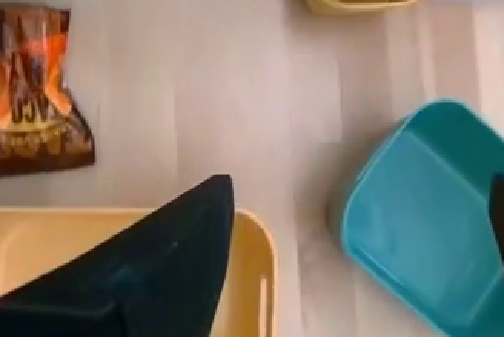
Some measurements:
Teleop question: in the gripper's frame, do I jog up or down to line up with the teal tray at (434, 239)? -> down
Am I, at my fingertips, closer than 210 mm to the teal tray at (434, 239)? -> no
